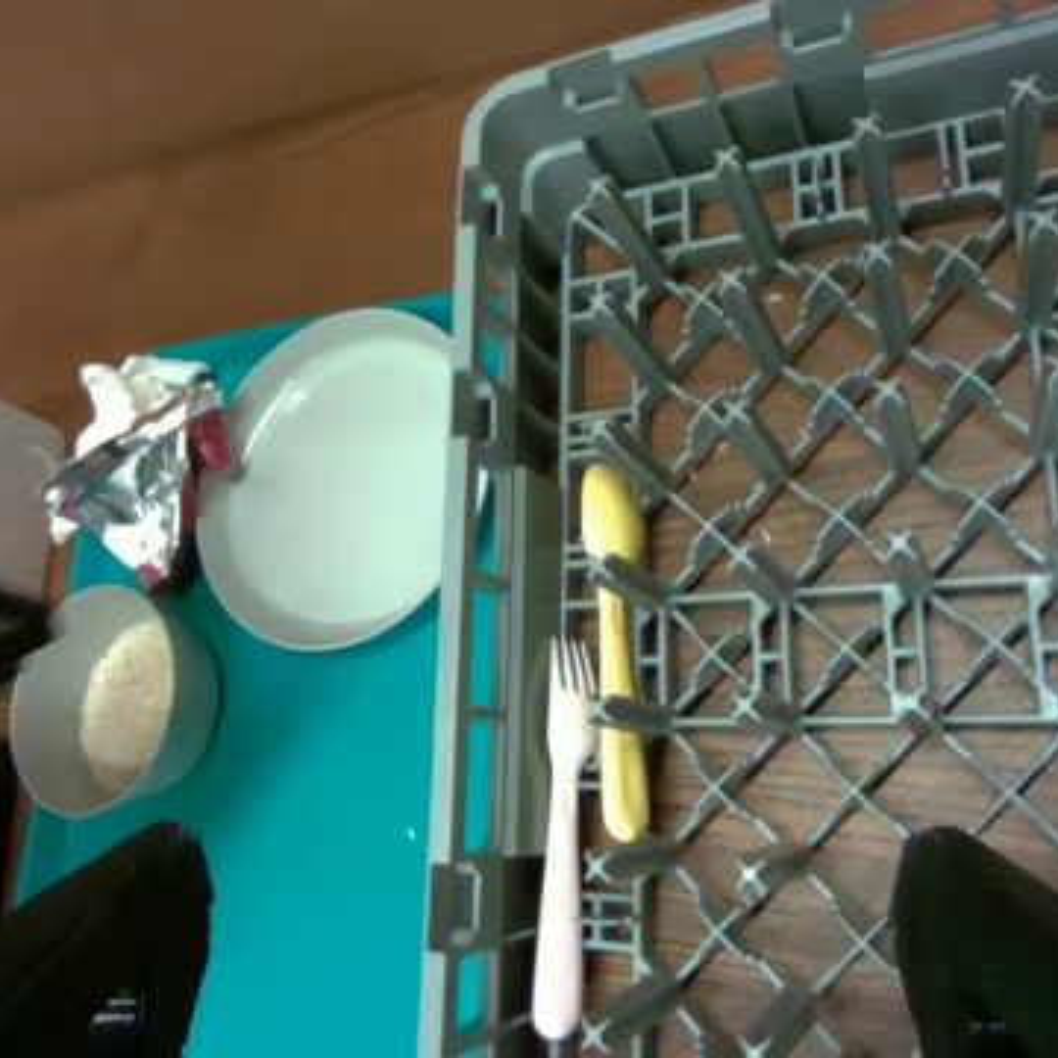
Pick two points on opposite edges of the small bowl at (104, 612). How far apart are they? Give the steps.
Physical size ≈ 11.4 cm
Opposite edges: (49, 806), (170, 619)
Size in the image = sqrt((170 - 49)^2 + (806 - 619)^2) = 223 px
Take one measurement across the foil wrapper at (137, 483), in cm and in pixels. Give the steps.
Physical size ≈ 11.9 cm
Opposite edges: (114, 555), (177, 362)
Size in the image = sqrt((177 - 114)^2 + (555 - 362)^2) = 203 px
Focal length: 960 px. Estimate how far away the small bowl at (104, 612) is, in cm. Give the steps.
Depth = focal length * physical size / size in the image = 960 * 11.4 / 223 = 49.1 cm
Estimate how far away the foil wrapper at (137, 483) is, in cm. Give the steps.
Depth = focal length * physical size / size in the image = 960 * 11.9 / 203 = 56.3 cm
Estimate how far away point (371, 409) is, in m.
0.525
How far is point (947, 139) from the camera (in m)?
0.410
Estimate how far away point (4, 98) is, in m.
0.626
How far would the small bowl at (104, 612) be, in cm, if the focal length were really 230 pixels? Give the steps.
Depth = focal length * physical size / size in the image = 230 * 11.4 / 223 = 11.8 cm
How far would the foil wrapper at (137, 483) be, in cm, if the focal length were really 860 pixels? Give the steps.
Depth = focal length * physical size / size in the image = 860 * 11.9 / 203 = 50.4 cm
